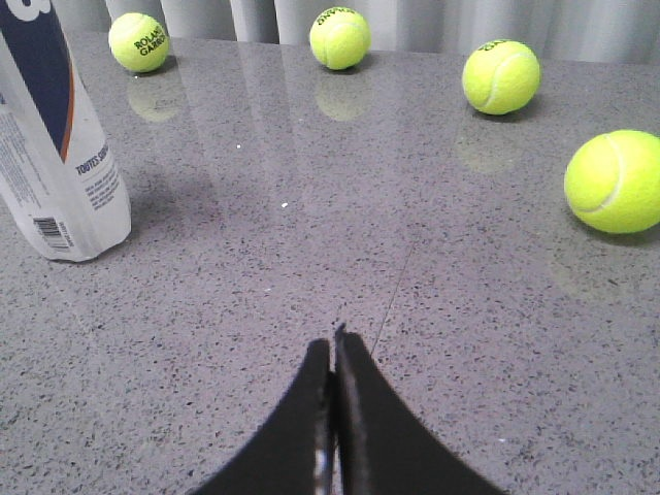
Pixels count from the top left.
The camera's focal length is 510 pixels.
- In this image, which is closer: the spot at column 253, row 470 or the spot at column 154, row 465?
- From the camera's viewpoint, the closer of the spot at column 253, row 470 and the spot at column 154, row 465 is the spot at column 253, row 470.
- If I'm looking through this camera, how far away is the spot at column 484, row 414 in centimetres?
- From the lens, the spot at column 484, row 414 is about 25.1 centimeters away.
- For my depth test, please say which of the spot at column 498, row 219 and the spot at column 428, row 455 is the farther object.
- As for the spot at column 498, row 219 and the spot at column 428, row 455, the farther away is the spot at column 498, row 219.
